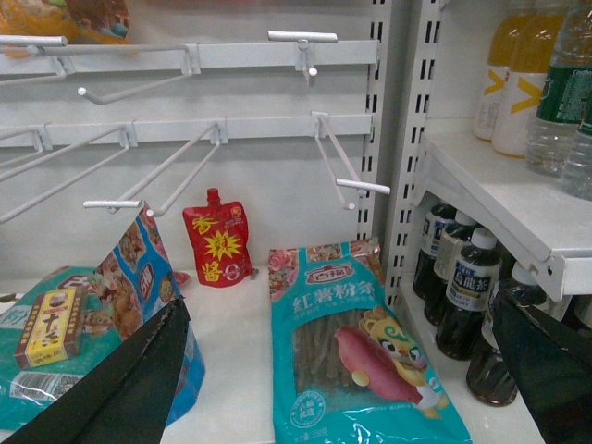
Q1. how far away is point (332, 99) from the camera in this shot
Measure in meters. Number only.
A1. 0.552

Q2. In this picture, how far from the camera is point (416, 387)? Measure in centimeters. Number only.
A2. 41.6

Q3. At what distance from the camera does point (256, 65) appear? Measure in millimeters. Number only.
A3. 493

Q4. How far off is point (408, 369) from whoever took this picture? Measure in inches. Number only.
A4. 17.1

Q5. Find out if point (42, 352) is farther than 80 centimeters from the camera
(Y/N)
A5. N

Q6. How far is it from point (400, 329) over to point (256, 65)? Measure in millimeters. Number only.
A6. 403

